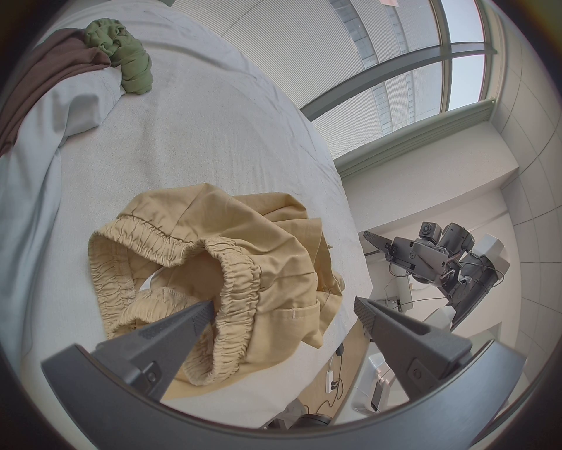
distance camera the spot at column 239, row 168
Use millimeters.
273 mm
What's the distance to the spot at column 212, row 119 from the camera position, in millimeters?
250 mm
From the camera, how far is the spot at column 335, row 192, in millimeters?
854 mm
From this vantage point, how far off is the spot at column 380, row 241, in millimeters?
244 mm
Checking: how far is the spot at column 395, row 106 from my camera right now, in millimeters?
1045 mm
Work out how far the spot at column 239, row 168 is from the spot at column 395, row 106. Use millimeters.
1806 mm
